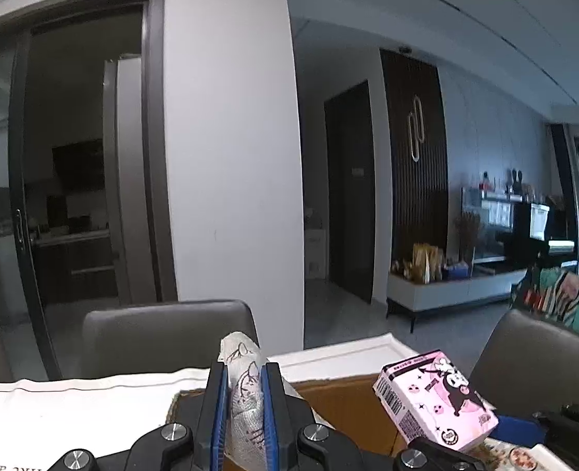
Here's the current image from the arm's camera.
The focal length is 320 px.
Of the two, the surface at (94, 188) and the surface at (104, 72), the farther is the surface at (94, 188).
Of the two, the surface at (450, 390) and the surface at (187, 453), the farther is the surface at (450, 390).
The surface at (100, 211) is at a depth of 2.96 metres.
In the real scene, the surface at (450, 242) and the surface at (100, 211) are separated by 3.50 metres, point to point.
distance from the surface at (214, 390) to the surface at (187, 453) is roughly 0.03 metres
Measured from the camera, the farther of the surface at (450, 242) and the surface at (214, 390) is the surface at (450, 242).
